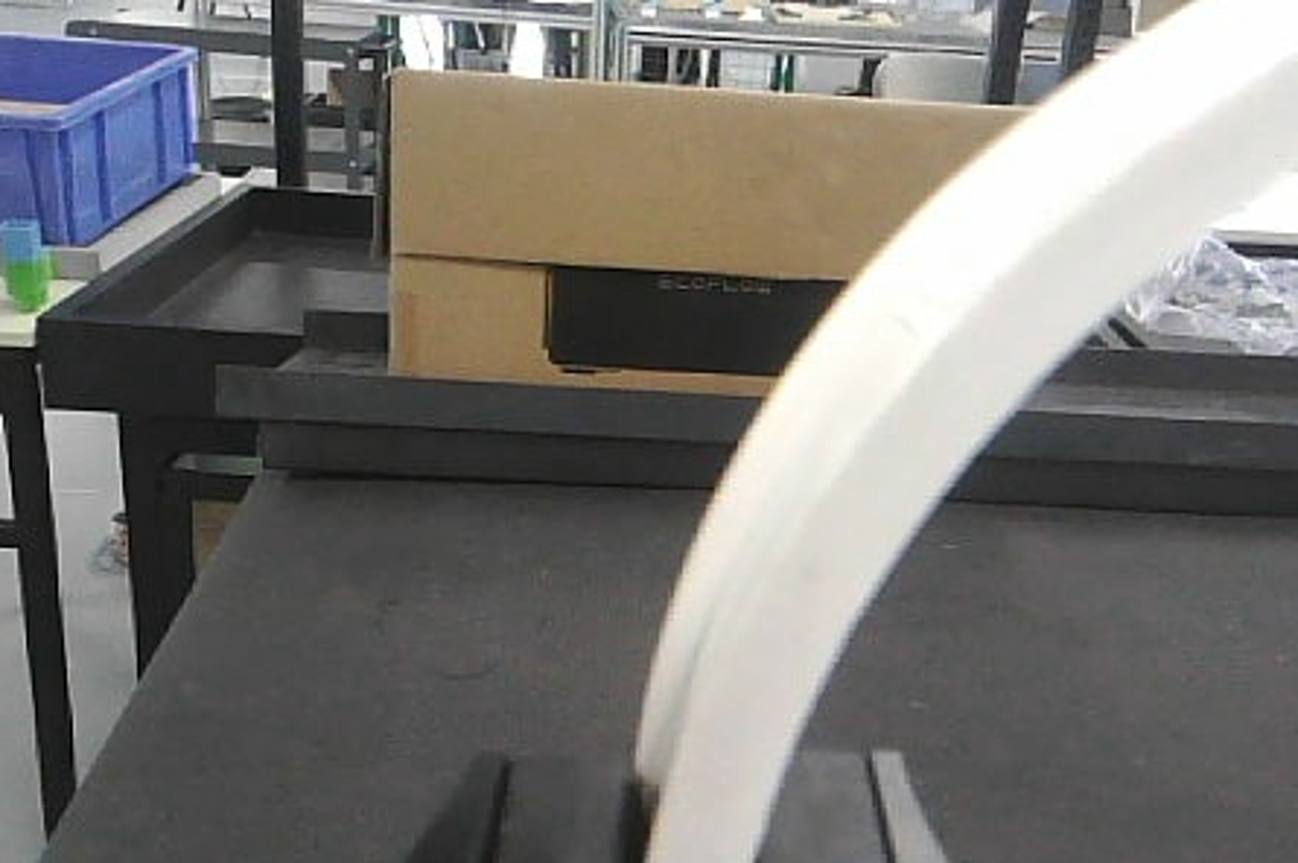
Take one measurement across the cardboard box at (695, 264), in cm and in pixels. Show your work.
Actual span ≈ 20.8 cm
Opposite edges: (688, 389), (706, 92)
Span in the image = √((706 − 688)² + (389 − 92)²) = 298 px
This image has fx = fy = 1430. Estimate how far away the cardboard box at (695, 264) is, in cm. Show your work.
Depth = focal length × actual span ÷ span in the image = 1430 × 20.8 ÷ 298 = 99.8 cm
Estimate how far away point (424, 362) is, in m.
1.02
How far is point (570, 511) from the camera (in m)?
1.00
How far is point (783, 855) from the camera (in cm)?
9.1
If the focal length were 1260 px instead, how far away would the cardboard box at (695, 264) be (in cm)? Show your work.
Depth = focal length × actual span ÷ span in the image = 1260 × 20.8 ÷ 298 = 87.9 cm
